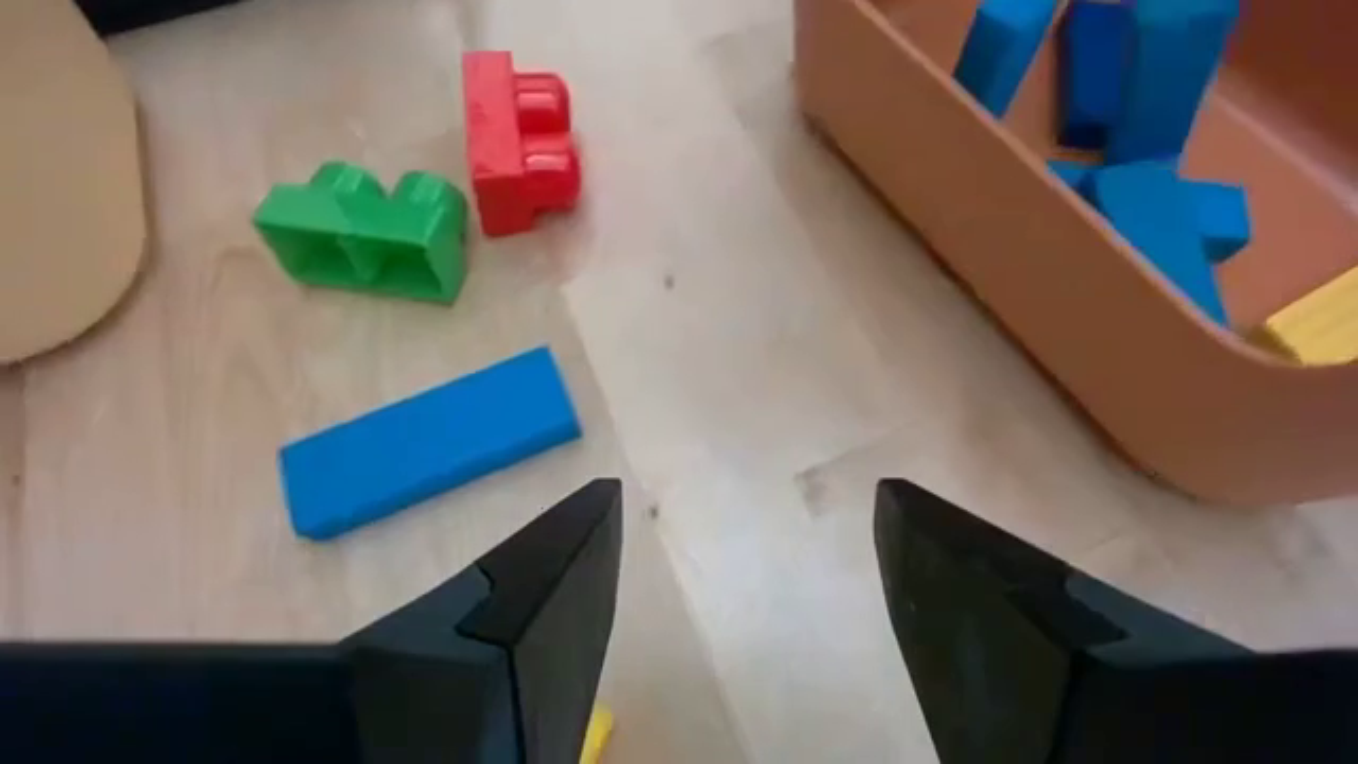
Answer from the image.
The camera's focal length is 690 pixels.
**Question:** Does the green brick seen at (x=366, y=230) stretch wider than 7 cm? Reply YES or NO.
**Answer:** NO

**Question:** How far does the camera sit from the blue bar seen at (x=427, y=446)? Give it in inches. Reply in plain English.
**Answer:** From the lens, the blue bar seen at (x=427, y=446) is about 8.3 in away.

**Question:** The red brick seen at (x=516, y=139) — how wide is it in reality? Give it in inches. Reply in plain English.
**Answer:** The red brick seen at (x=516, y=139) is roughly 1.5 in across.

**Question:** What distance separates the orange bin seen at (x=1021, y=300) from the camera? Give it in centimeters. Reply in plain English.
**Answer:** The distance between the lens and the orange bin seen at (x=1021, y=300) is 21.4 cm.

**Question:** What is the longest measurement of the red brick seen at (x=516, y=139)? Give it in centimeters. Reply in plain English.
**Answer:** Along its longest axis, the red brick seen at (x=516, y=139) measures 6.7 cm.

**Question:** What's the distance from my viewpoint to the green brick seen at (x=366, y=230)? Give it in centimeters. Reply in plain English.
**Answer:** The green brick seen at (x=366, y=230) sits 22.4 cm from the camera.

